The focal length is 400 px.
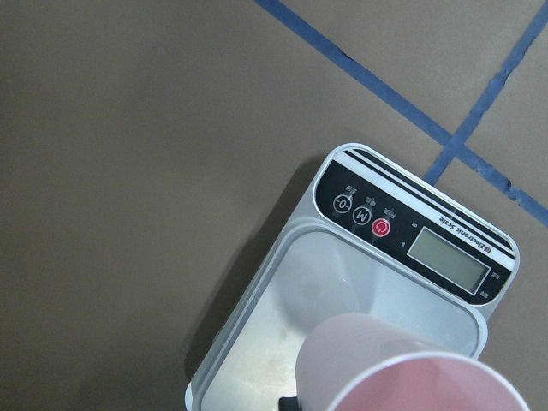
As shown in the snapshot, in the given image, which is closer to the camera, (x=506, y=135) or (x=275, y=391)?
(x=275, y=391)

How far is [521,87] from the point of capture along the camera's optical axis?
0.268 metres

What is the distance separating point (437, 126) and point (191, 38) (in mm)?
170

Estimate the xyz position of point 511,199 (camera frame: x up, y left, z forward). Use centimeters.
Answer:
(0.5, -16.4, 27.5)

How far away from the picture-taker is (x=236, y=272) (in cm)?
26.5

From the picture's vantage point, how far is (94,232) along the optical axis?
256 millimetres

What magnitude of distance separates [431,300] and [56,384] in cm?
24.9

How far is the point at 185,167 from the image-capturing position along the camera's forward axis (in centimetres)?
25.6

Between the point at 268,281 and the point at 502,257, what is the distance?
151 millimetres

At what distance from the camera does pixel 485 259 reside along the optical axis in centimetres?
25.4

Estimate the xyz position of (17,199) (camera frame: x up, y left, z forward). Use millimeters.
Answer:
(5, 162, 251)

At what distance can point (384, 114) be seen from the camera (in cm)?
26.3

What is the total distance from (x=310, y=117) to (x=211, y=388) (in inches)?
6.98

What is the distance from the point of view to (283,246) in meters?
0.233

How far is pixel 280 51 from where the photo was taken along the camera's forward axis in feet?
0.836

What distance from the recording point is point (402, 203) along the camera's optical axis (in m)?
0.248

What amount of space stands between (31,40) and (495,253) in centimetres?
32.0

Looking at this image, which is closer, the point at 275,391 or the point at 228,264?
the point at 275,391

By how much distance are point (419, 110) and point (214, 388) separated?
0.217 meters

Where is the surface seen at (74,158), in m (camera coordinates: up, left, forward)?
(0.031, 0.126, 0.251)

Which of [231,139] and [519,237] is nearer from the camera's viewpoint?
[231,139]
